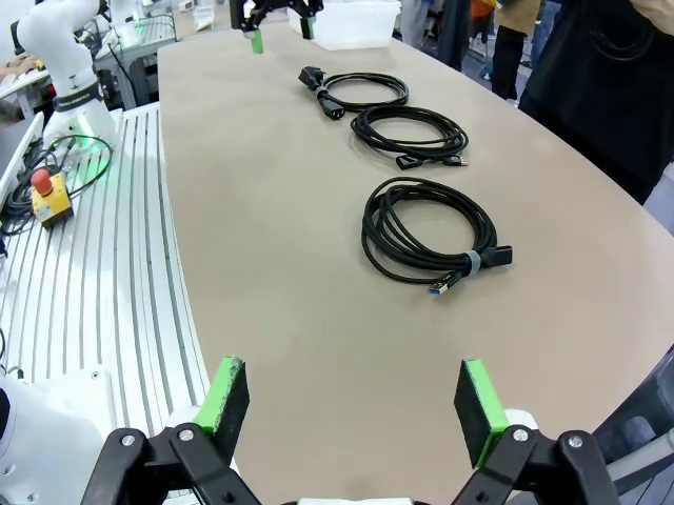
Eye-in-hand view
Please determine how far apart the spot at column 197, row 270 and the spot at column 496, row 225 are. (Unit: inches) No need to be exact. Number only.
=> 12
Please determine how far apart the spot at column 170, row 281 and the spot at column 273, row 222 are. (Unit: inches) No need to be exact. Number only.
=> 9
Please determine how far apart the spot at column 593, row 225 and the spot at column 428, row 281 are. (Unit: inches) No need to be exact. Number only.
=> 10
From the camera, how far is the spot at column 273, row 222? (Unit: inches) No need to be exact. Number only.
=> 15
What's the camera depth reading for the spot at column 197, row 270? (Unit: inches) No need to be exact. Number only.
=> 13
Which has the lower depth value, the spot at column 63, row 440 or the spot at column 496, row 225?
=> spot at column 63, row 440
What's the range from the camera to the spot at column 593, row 225? (Unit: inches) No need to be exact. Number only.
=> 16
